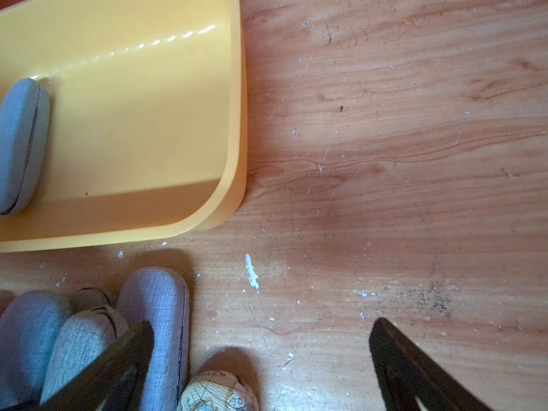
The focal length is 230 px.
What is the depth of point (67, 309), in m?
0.182
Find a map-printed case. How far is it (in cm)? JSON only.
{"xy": [219, 391], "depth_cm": 16.1}
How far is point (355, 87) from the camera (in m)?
0.218
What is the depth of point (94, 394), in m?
0.064
